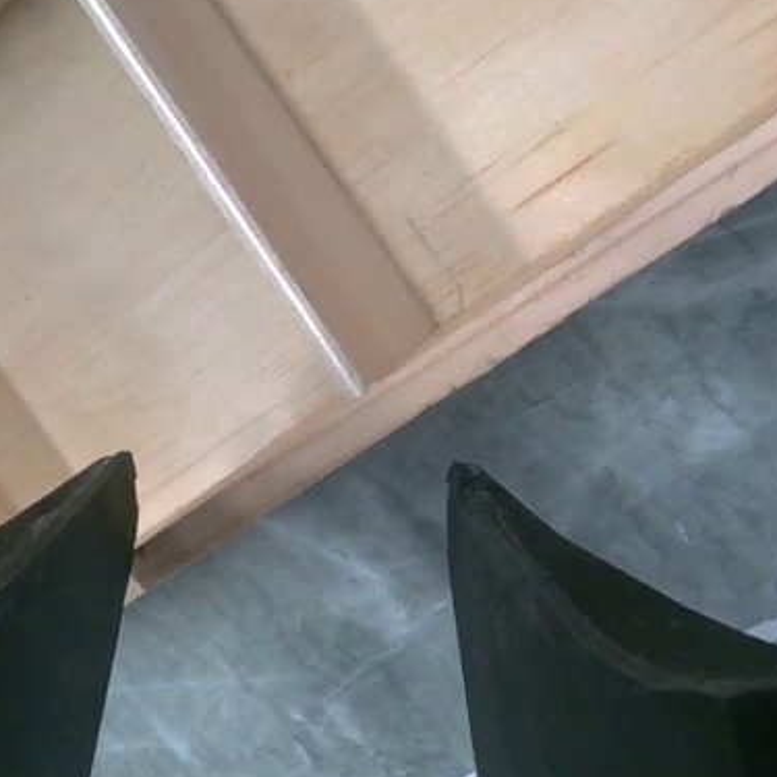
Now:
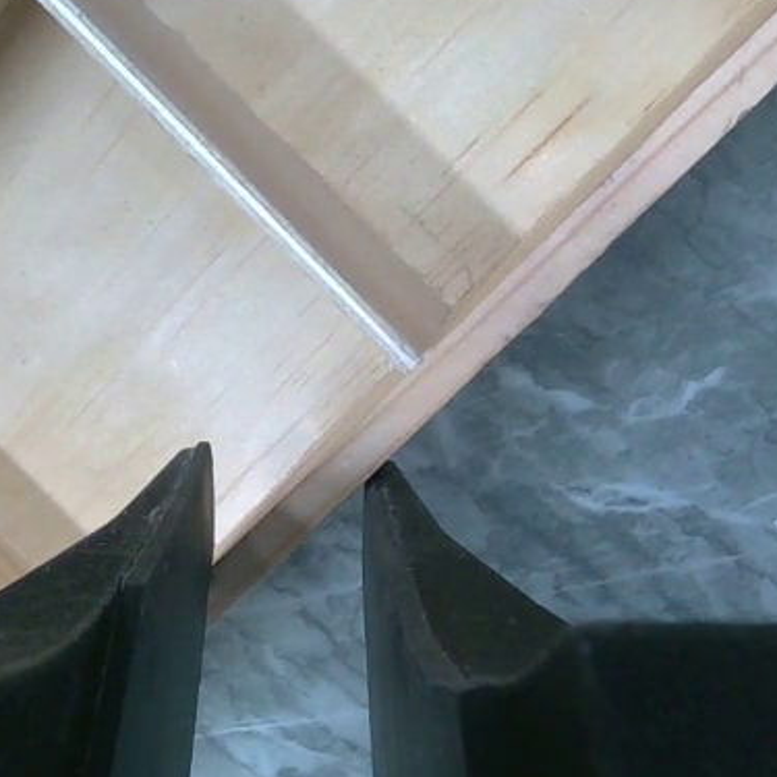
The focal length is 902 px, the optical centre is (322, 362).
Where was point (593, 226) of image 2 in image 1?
moved
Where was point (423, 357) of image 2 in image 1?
moved
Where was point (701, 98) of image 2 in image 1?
moved
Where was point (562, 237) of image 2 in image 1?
moved
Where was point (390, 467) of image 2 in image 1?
on the gripper
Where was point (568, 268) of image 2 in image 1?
moved
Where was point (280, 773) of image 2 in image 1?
out of view
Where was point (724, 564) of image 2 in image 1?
out of view
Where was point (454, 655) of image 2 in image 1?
on the gripper
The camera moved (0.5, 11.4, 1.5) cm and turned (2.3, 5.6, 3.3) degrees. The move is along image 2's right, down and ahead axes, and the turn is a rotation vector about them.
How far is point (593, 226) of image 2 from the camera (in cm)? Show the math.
Match in image 1: it moved, so can't triangulate
Depth ≈ 11.8 cm
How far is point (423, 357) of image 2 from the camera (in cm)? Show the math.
Match in image 1: it moved, so can't triangulate
Depth ≈ 12.9 cm
